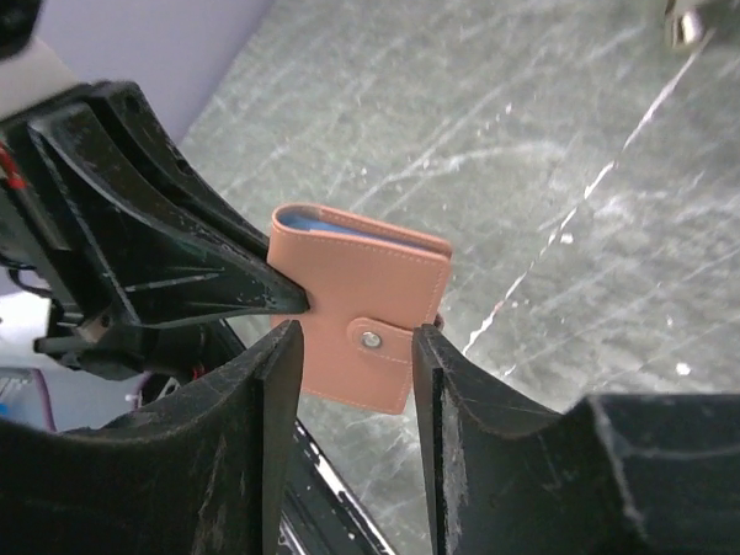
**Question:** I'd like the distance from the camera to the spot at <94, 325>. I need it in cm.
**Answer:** about 21.6 cm

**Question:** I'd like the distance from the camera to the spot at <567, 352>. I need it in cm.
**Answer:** about 32.6 cm

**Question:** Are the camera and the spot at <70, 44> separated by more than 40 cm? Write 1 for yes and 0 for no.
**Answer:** 1

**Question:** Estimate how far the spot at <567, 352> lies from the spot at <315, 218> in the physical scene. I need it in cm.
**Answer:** about 21.1 cm

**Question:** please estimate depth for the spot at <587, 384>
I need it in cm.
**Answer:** about 31.3 cm

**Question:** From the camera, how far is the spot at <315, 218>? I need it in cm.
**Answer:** about 20.6 cm

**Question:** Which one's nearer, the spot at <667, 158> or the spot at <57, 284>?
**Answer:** the spot at <57, 284>

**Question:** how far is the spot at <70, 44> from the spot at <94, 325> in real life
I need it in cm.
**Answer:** about 48.4 cm

